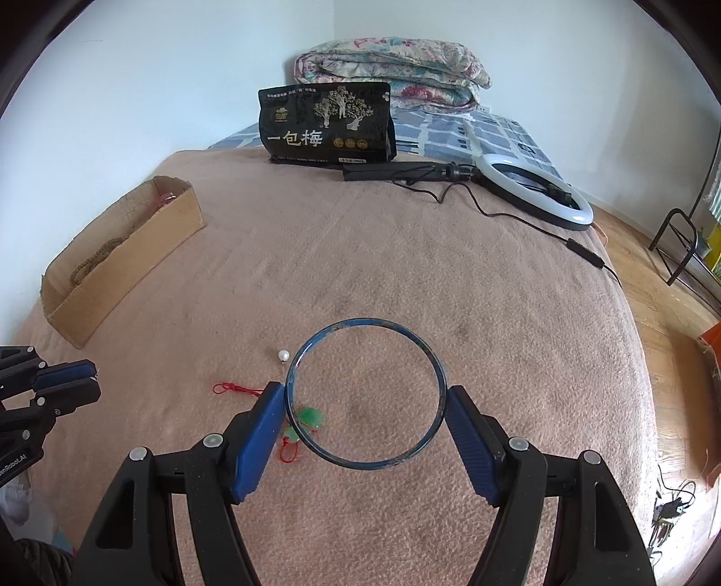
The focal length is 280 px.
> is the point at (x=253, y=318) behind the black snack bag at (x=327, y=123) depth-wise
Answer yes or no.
no
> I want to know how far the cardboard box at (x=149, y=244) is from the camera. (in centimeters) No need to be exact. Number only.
26
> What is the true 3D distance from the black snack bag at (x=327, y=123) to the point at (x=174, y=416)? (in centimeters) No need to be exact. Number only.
45
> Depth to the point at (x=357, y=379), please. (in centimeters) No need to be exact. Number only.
20
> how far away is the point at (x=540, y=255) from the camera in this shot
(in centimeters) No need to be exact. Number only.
30
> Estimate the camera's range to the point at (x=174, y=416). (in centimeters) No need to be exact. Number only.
18
